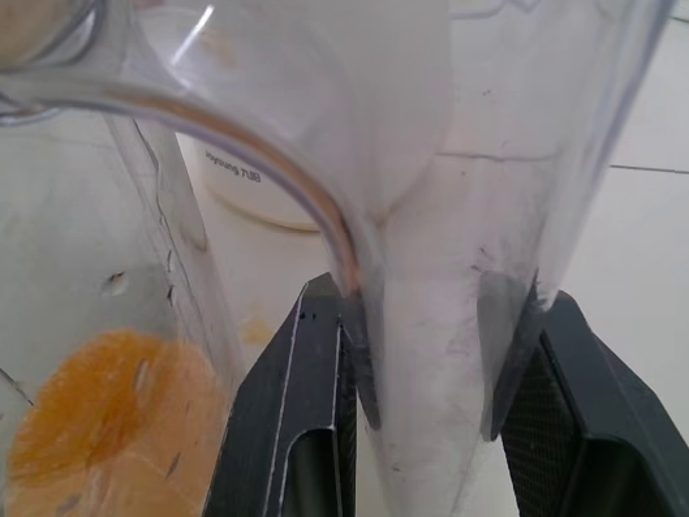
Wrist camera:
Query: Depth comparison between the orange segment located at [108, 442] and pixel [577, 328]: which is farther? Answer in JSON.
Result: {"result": "orange segment located at [108, 442]"}
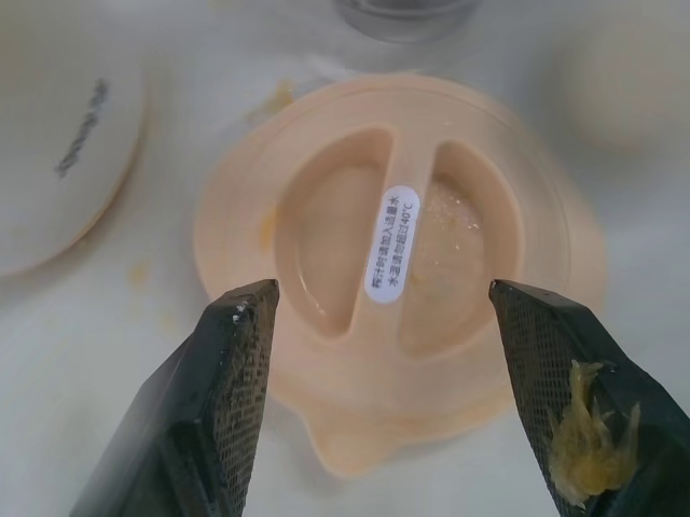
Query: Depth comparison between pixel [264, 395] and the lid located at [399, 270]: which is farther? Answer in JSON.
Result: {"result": "lid located at [399, 270]"}
